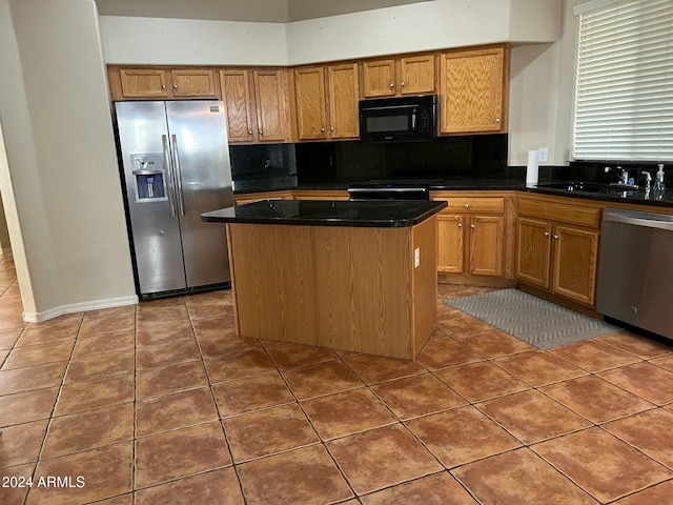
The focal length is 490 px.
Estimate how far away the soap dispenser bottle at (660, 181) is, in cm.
336.1
